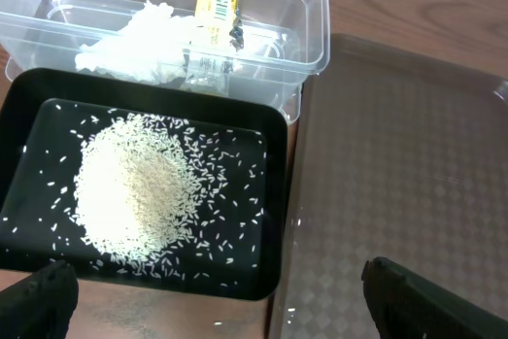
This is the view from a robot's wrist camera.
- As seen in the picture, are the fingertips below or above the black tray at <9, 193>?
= below
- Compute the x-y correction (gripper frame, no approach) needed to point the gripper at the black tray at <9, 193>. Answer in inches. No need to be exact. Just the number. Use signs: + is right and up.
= -8, -3
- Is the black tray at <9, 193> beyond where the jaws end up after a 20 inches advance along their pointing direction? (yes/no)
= no
